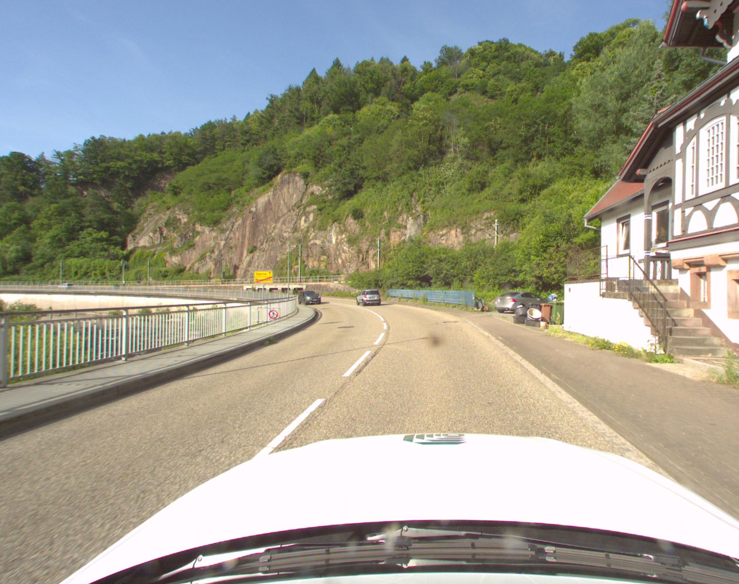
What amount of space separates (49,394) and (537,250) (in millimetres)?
27634

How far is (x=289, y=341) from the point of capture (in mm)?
14255

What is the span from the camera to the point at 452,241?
177ft

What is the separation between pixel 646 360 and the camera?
6.75m

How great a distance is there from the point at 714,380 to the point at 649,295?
141 inches

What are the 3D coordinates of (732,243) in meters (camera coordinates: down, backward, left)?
(-0.91, -6.06, -6.80)

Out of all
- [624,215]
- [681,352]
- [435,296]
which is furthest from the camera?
[435,296]

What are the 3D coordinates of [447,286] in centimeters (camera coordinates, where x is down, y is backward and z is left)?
(-48, -3612, -778)

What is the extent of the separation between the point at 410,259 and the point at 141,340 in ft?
112

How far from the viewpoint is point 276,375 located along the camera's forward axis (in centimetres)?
794

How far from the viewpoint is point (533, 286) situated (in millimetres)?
26720

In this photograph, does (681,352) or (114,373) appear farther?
(114,373)

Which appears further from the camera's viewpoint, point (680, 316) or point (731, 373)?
point (680, 316)

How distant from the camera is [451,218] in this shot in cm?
5611

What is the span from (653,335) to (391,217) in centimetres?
6031

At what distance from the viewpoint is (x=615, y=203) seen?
13.0m

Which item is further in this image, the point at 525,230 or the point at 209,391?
the point at 525,230

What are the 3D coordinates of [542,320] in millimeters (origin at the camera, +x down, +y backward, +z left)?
(1254, -15750, -7736)

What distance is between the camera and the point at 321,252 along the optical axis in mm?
77800

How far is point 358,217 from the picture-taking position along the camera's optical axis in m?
72.1

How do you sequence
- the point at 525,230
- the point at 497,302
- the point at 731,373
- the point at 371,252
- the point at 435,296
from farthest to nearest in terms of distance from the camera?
the point at 371,252, the point at 525,230, the point at 435,296, the point at 497,302, the point at 731,373

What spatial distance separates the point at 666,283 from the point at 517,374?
243 inches

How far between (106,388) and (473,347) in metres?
7.72
